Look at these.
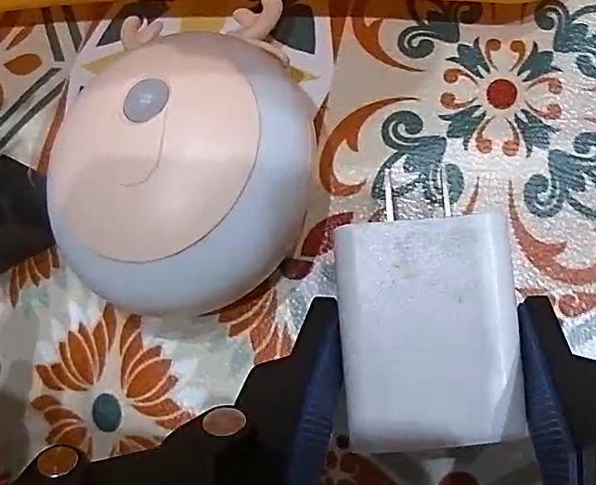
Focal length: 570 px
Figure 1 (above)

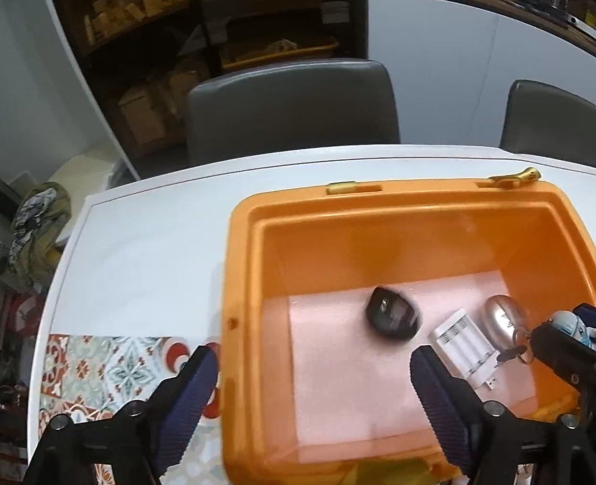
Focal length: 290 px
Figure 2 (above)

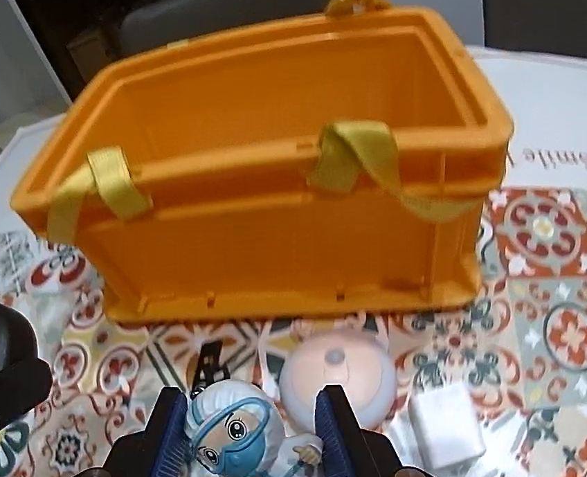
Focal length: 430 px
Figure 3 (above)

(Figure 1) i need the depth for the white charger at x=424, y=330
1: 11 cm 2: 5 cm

1: 11 cm

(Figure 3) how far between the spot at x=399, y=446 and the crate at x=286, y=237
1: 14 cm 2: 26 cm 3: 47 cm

1: 14 cm

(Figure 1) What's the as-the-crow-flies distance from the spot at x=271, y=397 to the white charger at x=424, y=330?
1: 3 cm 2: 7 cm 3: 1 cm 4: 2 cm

1: 3 cm

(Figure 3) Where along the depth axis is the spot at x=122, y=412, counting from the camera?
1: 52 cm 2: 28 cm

2: 28 cm

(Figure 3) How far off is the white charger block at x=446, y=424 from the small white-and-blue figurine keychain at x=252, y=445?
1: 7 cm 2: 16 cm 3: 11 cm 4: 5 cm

2: 16 cm

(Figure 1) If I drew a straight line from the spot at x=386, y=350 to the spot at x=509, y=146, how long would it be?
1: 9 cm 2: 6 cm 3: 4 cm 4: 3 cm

2: 6 cm

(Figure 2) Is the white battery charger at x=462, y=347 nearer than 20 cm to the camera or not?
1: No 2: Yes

1: No

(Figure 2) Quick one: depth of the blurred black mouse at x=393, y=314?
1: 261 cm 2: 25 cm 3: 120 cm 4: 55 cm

2: 25 cm

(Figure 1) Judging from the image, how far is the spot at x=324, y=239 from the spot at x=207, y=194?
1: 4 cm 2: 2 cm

1: 4 cm

